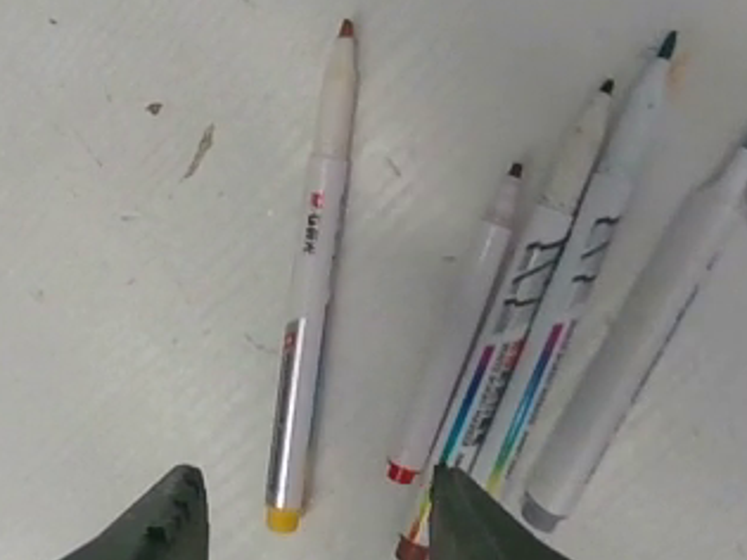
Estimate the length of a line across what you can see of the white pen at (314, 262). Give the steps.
Physical size ≈ 13.4 cm
Edges: (278, 529), (348, 21)
Size in pixels = √((348 - 278)² + (529 - 21)²) = 513 px
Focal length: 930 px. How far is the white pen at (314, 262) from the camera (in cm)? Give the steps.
Distance from the camera = focal length · physical size / size in pixels = 930 · 13.4 / 513 = 24.3 cm
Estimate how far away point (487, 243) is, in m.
0.228
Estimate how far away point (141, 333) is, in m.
0.255
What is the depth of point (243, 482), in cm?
25.8
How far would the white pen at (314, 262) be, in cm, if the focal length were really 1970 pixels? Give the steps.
Distance from the camera = focal length · physical size / size in pixels = 1970 · 13.4 / 513 = 51.5 cm
